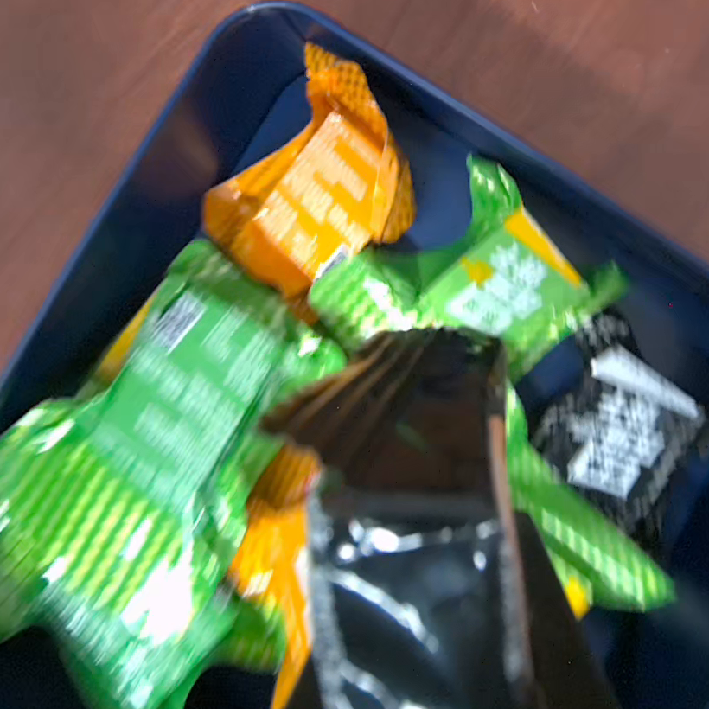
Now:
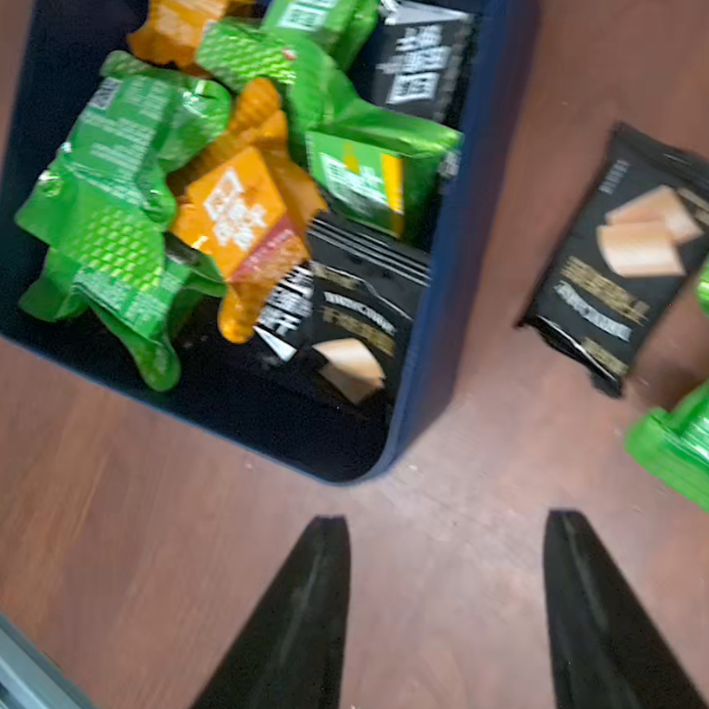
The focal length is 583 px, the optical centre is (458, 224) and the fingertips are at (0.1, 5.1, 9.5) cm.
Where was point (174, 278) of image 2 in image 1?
[208, 629]
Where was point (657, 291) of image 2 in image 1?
out of view
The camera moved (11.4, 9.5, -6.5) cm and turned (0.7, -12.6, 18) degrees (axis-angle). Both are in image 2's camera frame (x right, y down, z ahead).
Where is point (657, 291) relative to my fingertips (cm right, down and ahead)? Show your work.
Match in image 1: out of view, so can't triangulate
Depth: about 20.4 cm
Right of the camera = (x - centre x) * depth / focal length = (657 - 458) * 20.4 / 583 = 7.0 cm
Down from the camera = (y - centre y) * depth / focal length = (291 - 224) * 20.4 / 583 = 2.3 cm
From the fingertips = (right, down, depth) - fingertips = (7.0, 2.3, 20.4) - (0.1, 5.1, 9.5) = (6.9, -2.8, 10.9) cm
If I closed now, would that point be between the fingertips? no
